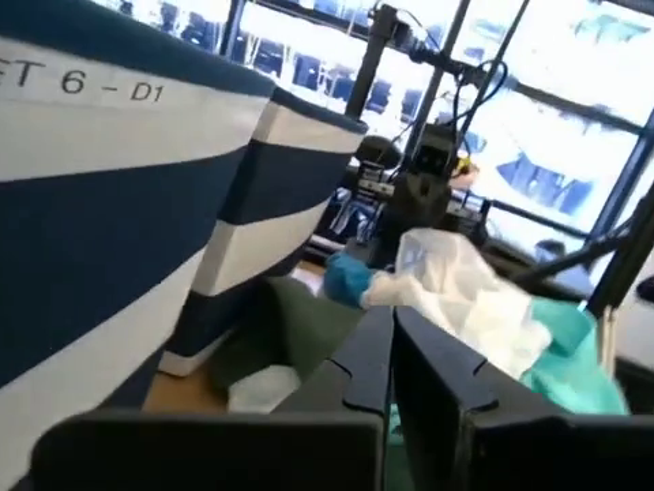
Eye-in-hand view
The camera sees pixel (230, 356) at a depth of 408 mm.
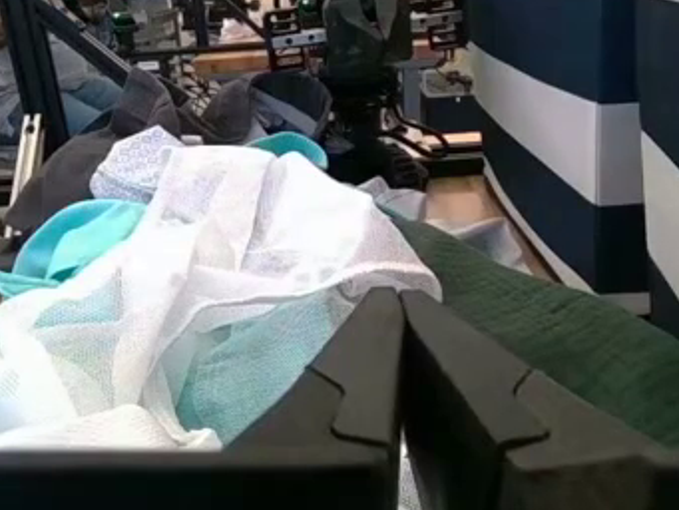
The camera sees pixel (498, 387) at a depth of 73 mm.
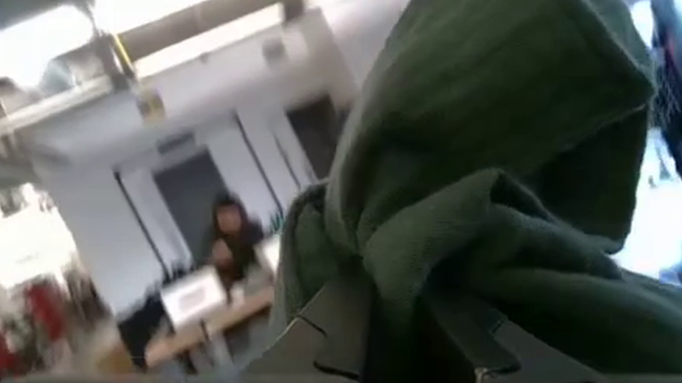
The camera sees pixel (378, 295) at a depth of 87 mm.
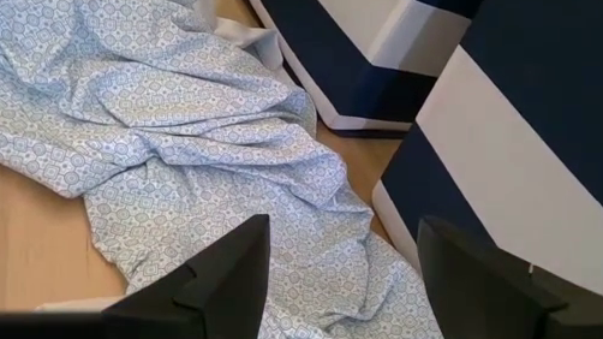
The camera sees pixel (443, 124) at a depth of 277 mm.
